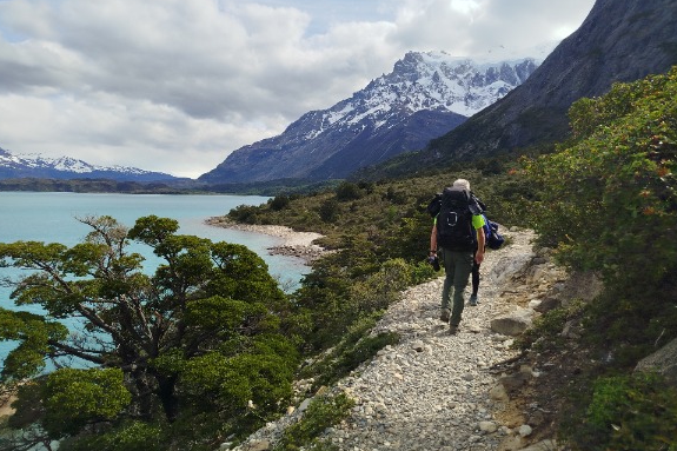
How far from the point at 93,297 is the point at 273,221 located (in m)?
58.4

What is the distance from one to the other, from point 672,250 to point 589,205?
1.67 meters

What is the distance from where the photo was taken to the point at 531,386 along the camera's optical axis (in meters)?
6.64

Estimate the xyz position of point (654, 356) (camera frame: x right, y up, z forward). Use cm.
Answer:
(375, -155, 508)

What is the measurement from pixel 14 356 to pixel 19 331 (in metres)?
0.78

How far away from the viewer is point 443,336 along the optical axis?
960 cm

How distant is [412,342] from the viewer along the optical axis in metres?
9.58

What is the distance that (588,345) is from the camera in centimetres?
686

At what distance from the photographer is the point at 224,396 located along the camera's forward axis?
1091 cm

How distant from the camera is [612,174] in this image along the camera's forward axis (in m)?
4.78

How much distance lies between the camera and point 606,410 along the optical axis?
3.87m

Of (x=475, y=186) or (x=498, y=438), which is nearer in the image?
(x=498, y=438)

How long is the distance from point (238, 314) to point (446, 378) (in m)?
8.09

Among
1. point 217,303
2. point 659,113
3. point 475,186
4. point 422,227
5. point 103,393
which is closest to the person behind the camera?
point 659,113

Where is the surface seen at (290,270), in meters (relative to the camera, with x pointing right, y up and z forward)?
(-4.34, -4.03, 38.41)

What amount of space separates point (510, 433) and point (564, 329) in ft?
9.84

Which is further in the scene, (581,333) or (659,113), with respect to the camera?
(581,333)

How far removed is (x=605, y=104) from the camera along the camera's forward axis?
9.84 metres

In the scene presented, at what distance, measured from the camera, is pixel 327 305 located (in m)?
19.7

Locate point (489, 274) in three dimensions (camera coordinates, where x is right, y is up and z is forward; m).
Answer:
(5.15, -1.69, 14.60)

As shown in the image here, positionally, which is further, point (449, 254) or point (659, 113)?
point (449, 254)

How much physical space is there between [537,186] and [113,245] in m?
15.0

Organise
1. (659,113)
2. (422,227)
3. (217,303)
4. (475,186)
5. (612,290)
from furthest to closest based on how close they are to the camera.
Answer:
1. (475,186)
2. (422,227)
3. (217,303)
4. (612,290)
5. (659,113)
